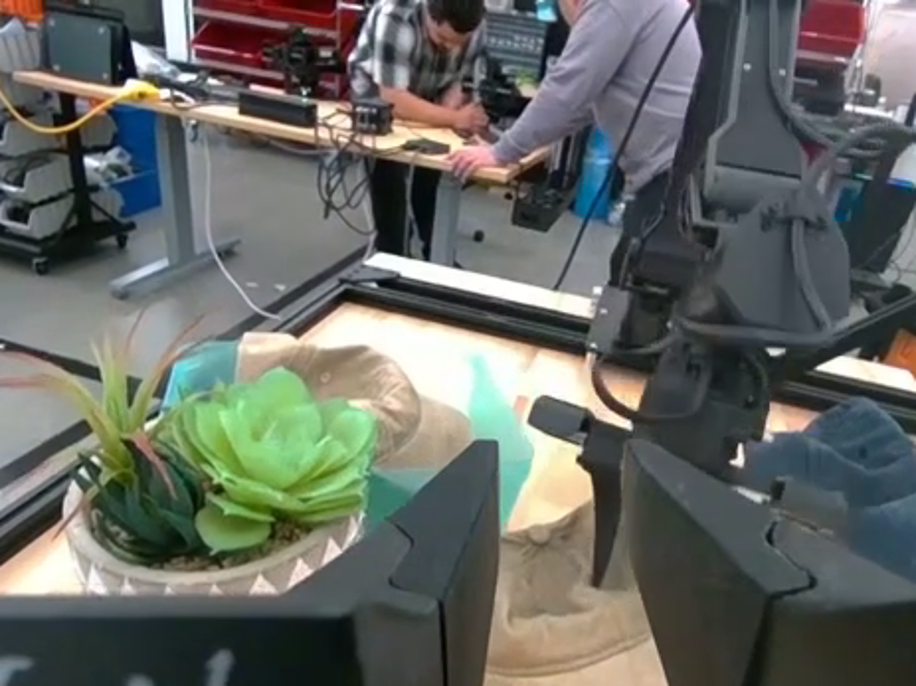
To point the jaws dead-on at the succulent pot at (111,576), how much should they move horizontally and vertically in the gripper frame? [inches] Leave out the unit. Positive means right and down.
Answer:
-6.6, 4.4
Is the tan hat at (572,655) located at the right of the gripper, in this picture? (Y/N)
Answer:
Y
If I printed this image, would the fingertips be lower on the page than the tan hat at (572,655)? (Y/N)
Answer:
N
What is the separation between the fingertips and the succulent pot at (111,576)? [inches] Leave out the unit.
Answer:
9.1
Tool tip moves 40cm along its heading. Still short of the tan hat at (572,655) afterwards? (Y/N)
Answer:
N
